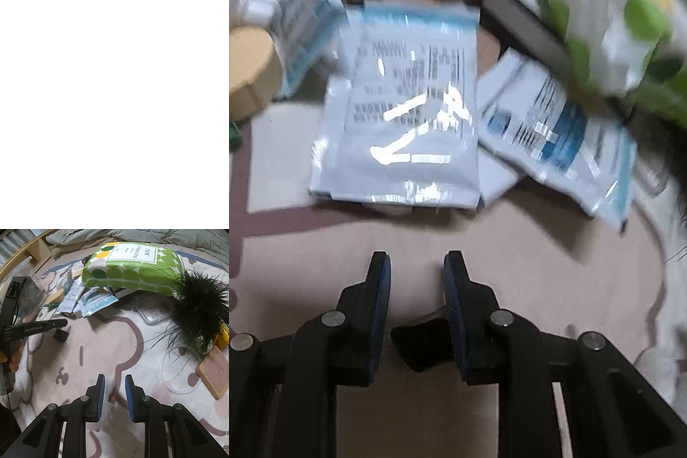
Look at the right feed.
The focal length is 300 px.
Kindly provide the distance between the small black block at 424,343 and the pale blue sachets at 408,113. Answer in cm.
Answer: 9.6 centimetres
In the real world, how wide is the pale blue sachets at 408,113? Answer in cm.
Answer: 6.5 centimetres
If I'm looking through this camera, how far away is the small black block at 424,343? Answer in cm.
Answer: 11.5 centimetres
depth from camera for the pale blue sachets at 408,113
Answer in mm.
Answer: 120 millimetres
